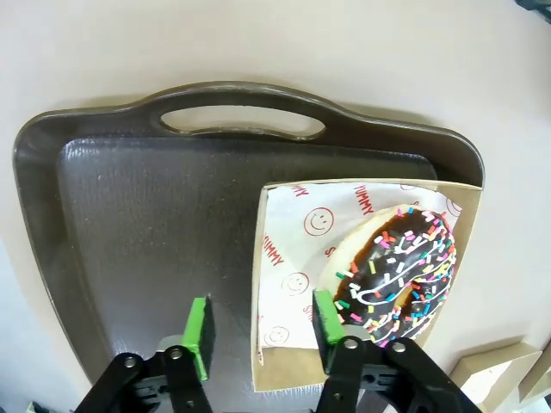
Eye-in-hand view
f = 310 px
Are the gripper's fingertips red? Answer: No, the gripper's fingertips are green.
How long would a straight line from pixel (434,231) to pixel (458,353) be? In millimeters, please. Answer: 215
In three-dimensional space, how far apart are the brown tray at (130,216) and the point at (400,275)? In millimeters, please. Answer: 168
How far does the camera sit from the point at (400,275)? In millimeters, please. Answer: 156
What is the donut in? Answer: a paper-lined cardboard box
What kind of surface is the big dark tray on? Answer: a pale, plain surface
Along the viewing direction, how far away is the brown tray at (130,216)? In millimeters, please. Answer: 190
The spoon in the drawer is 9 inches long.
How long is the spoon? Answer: 9 inches
